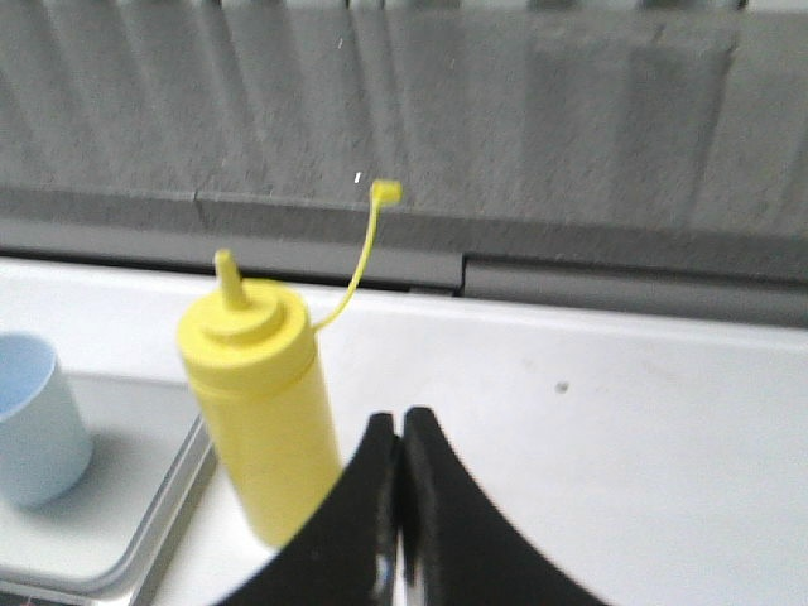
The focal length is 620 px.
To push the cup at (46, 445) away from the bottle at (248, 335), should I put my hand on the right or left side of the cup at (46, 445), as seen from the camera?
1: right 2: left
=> 1
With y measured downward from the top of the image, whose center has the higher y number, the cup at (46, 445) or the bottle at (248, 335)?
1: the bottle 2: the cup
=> 2
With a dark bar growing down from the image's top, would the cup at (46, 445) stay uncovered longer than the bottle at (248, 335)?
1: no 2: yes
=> 2
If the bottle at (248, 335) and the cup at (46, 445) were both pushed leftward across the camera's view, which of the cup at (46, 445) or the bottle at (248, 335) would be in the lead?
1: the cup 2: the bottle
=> 1
